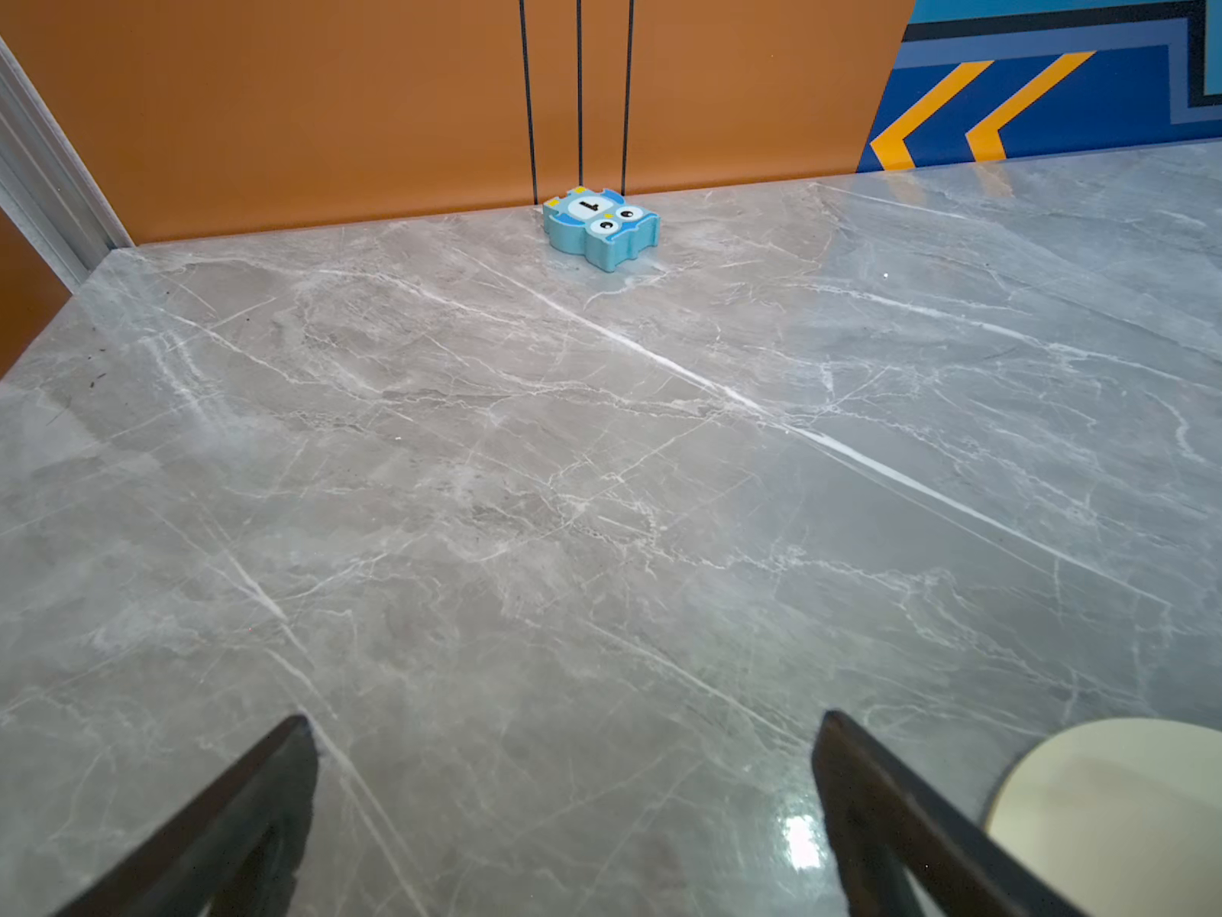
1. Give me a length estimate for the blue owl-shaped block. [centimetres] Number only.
7.5
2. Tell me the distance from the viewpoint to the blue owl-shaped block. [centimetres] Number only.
32.0
